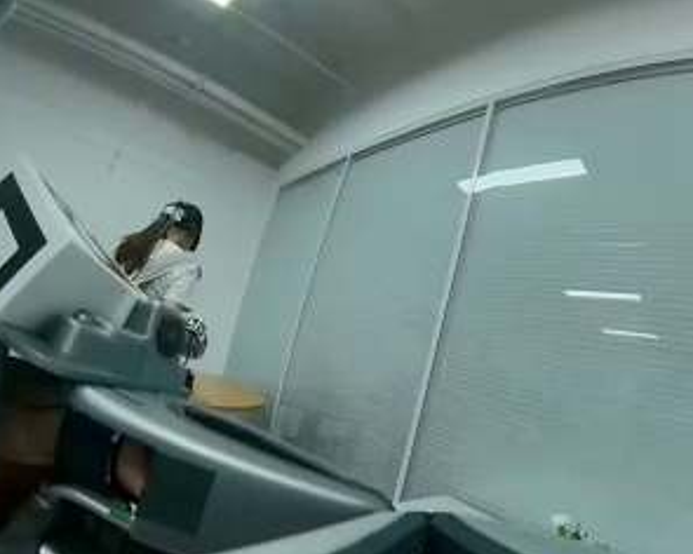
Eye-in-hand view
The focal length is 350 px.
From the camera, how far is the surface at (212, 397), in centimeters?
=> 178.4 centimeters
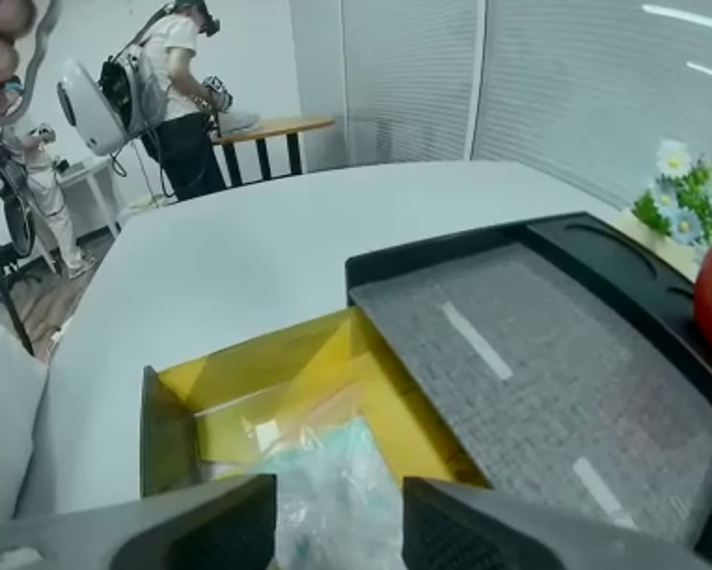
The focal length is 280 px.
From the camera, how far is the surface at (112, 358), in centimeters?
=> 19.5 centimeters
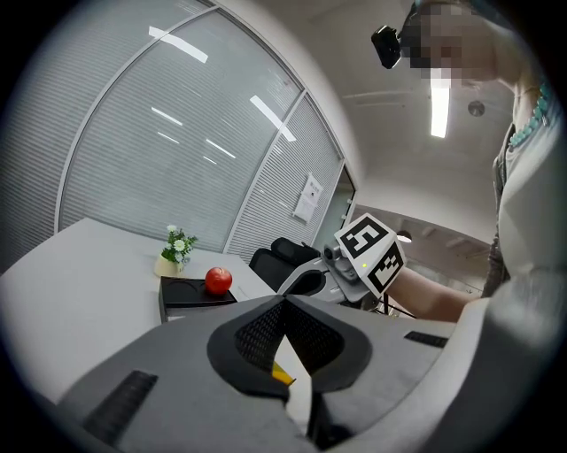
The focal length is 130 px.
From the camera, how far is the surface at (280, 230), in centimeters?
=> 128.6 centimeters
